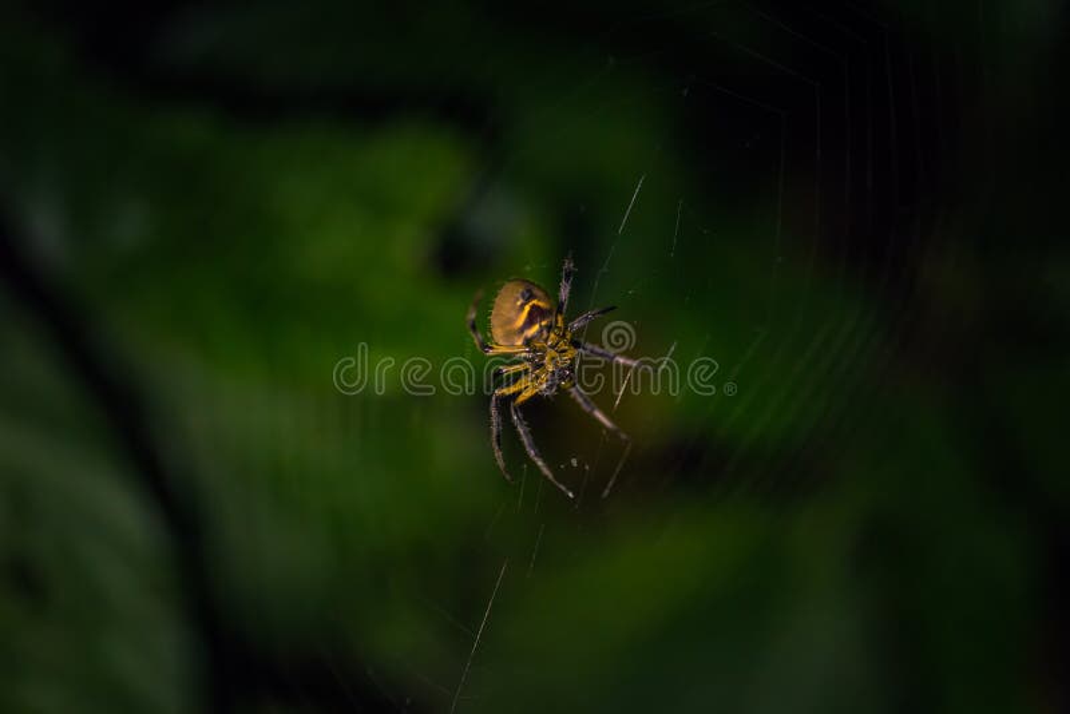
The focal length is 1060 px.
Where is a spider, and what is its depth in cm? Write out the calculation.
Location: (538, 357)
Edges: (530, 282), (565, 494)
Span in the image = √((565 - 530)² + (494 - 282)²) = 215 px
Real span ≈ 2.3 cm
Distance from the camera = focal length · real span / span in the image = 1060 · 2.3 / 215 = 11.3 cm
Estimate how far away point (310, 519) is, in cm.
10.9
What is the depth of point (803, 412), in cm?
11.0
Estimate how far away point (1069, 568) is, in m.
0.103
